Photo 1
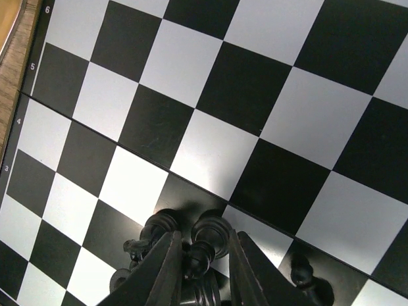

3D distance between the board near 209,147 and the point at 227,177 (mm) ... 16
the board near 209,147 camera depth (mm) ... 117
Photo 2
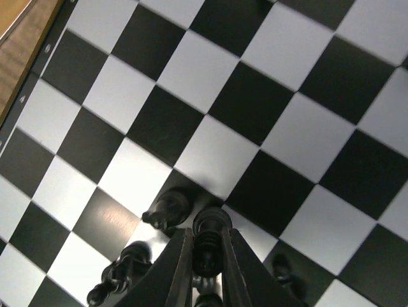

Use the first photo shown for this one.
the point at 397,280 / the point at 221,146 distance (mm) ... 87
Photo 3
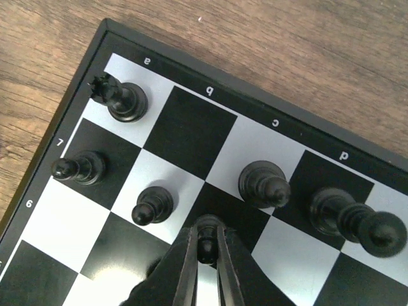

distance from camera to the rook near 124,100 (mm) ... 96
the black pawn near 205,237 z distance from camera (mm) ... 93
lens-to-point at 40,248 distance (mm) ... 113
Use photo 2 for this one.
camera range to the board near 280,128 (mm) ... 120
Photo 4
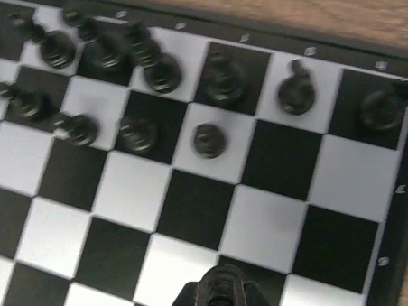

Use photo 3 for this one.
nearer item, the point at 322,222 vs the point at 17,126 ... point at 322,222
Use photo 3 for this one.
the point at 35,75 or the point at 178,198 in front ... point at 178,198
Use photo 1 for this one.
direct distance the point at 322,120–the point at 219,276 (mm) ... 84
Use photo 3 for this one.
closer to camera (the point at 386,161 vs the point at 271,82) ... point at 386,161
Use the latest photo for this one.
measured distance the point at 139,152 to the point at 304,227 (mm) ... 83
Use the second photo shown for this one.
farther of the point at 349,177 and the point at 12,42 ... point at 12,42
